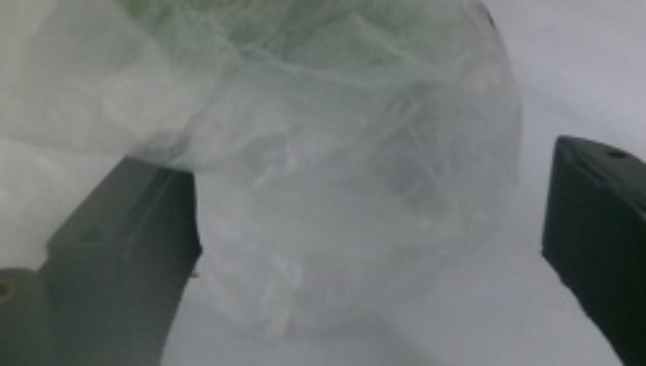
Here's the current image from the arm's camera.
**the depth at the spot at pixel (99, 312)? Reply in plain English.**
Estimated at 0.068 m.

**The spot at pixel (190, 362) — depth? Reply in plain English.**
Looks like 0.147 m.

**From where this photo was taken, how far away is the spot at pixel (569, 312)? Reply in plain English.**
About 0.156 m from the camera.

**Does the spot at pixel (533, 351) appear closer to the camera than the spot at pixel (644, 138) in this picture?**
Yep

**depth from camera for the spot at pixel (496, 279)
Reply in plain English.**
I'd say 0.162 m.

